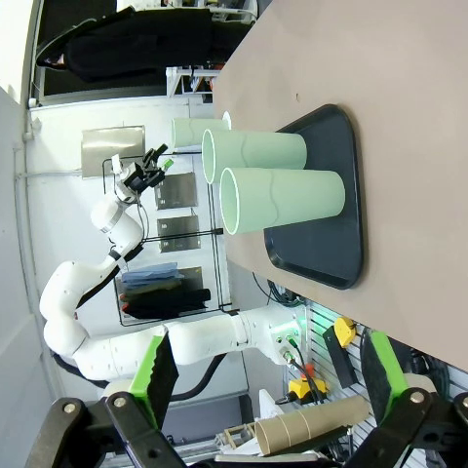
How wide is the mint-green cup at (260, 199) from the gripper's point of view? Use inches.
Approx. 2.8 inches
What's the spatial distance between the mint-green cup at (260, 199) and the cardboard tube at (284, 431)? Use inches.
Approx. 19.2 inches
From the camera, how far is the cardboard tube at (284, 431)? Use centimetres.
Approx. 64.8 centimetres
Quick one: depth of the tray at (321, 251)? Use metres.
Approx. 0.559 metres
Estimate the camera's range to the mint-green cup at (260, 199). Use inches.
Approx. 16.7 inches
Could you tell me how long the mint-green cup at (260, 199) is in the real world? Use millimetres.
Approx. 172 millimetres
